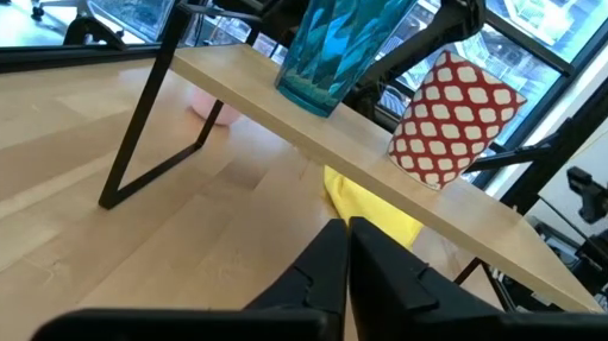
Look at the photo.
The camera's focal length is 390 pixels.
- the surface at (494, 62) distance to camera: 3410 millimetres
- the surface at (55, 229) camera depth: 285 millimetres
- the surface at (167, 117) depth: 540 millimetres
- the surface at (602, 5) z-depth: 3162 millimetres
- the surface at (163, 140) distance from lens: 480 millimetres
- the surface at (431, 94) distance from lens: 335 millimetres
- depth to the surface at (45, 24): 2782 millimetres
